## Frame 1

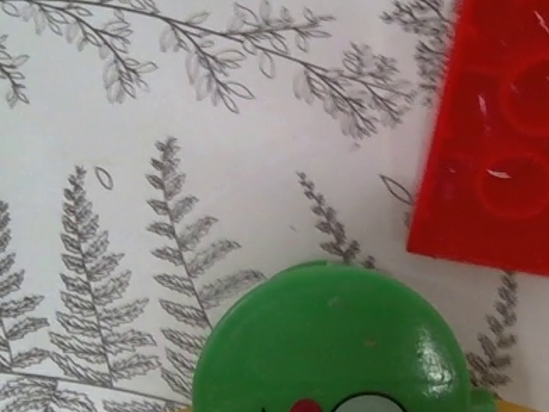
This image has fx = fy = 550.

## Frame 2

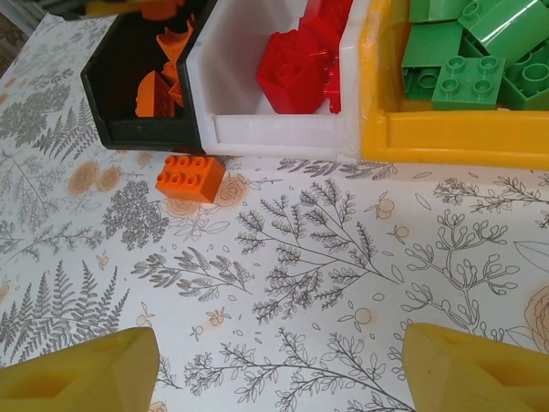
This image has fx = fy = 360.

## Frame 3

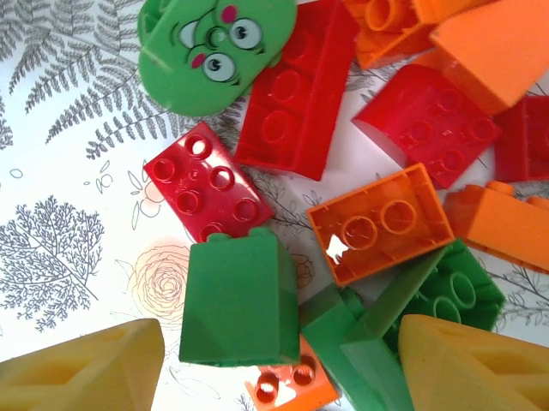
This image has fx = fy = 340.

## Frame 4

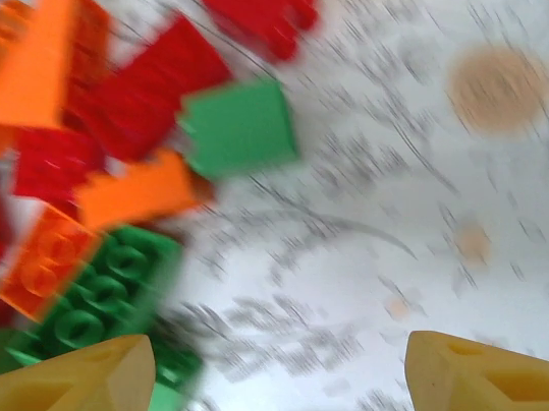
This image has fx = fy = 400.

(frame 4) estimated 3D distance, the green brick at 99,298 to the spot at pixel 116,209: 3.6 centimetres.
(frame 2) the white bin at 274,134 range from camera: 23.6 centimetres.
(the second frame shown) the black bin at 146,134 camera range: 29.4 centimetres.
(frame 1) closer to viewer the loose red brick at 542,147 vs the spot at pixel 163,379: The loose red brick at 542,147.
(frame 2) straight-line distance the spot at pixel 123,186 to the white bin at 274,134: 17.9 centimetres.
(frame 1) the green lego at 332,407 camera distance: 7.3 centimetres.
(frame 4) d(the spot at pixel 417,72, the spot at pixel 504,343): 12.1 centimetres.
